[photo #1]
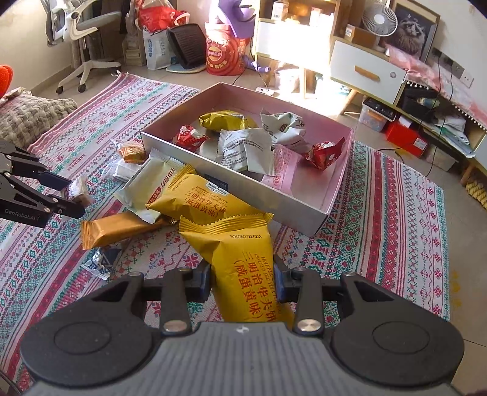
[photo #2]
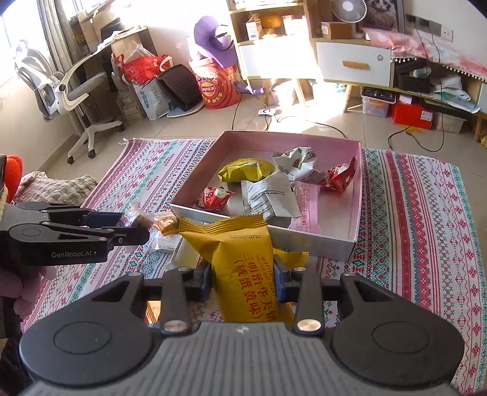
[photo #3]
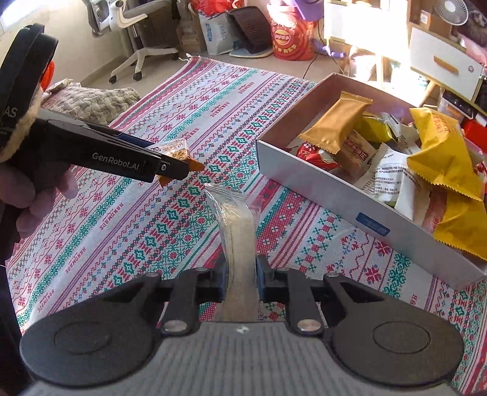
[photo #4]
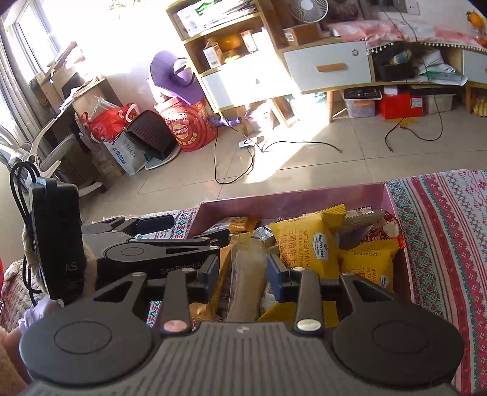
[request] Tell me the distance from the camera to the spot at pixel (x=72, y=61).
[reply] About 111.1 cm.
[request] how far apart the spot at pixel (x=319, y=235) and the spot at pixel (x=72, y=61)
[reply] The distance is about 204.2 cm.
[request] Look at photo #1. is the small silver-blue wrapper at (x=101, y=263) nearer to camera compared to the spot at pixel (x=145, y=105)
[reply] Yes
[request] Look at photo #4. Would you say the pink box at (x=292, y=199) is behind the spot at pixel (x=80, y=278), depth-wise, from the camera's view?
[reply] Yes
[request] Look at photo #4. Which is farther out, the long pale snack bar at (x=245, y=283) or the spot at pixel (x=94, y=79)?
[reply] The spot at pixel (x=94, y=79) is further away.
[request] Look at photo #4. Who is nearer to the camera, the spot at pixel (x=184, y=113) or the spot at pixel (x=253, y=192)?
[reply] The spot at pixel (x=253, y=192) is closer.
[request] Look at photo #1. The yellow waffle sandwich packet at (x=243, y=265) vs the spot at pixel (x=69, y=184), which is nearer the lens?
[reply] The yellow waffle sandwich packet at (x=243, y=265) is nearer.
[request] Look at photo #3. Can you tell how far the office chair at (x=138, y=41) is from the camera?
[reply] It's roughly 125.5 cm from the lens.
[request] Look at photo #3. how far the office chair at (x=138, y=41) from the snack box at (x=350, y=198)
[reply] Roughly 188.6 cm in a straight line.
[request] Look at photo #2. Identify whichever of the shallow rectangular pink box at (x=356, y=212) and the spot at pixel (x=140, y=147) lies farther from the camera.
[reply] The more distant is the spot at pixel (x=140, y=147).
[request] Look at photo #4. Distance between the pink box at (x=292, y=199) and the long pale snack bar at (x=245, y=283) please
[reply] Roughly 12.7 cm.
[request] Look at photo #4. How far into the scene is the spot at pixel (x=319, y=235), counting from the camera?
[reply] It's about 16.1 cm away.
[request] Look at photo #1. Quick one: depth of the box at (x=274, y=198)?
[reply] 22.9 cm or so.
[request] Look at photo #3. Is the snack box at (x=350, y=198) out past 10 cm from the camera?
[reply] Yes
